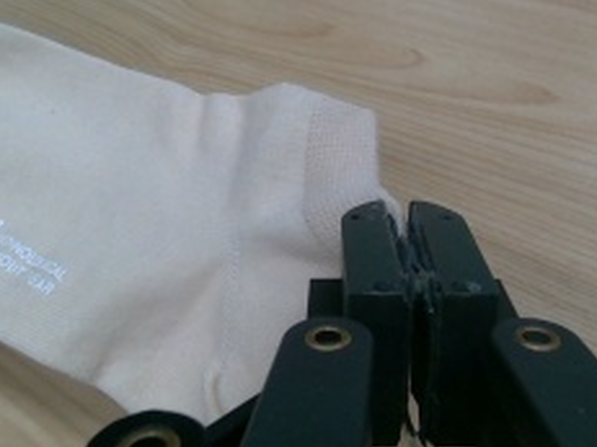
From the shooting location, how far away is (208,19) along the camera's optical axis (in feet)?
0.798

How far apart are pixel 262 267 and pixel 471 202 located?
0.084m

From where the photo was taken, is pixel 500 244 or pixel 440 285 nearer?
pixel 440 285

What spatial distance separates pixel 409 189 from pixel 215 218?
0.244 feet

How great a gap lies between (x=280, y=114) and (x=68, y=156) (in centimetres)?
5.7

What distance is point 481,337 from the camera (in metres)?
0.074

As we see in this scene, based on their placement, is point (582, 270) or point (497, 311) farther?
point (582, 270)

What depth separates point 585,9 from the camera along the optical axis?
0.209 m

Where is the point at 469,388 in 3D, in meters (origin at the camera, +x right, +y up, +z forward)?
(0.024, -0.023, 0.076)

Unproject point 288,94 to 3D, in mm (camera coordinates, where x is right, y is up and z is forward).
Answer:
(-2, 30, 131)

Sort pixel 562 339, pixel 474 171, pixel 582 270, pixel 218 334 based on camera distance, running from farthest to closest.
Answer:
pixel 474 171
pixel 582 270
pixel 218 334
pixel 562 339

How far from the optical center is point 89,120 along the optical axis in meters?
0.157

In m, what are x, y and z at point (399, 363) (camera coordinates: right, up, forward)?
(0.014, -0.019, 0.077)

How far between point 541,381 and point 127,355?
3.09 inches

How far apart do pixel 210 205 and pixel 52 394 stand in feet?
0.244

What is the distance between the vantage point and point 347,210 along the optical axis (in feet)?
0.347

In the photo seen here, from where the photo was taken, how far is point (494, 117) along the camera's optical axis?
184mm

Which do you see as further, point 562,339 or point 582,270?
point 582,270

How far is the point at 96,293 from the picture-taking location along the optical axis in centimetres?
11.6

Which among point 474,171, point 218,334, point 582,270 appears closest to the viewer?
point 218,334

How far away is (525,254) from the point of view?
0.154 m

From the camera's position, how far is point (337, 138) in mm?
121

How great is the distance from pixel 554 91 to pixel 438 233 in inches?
4.96
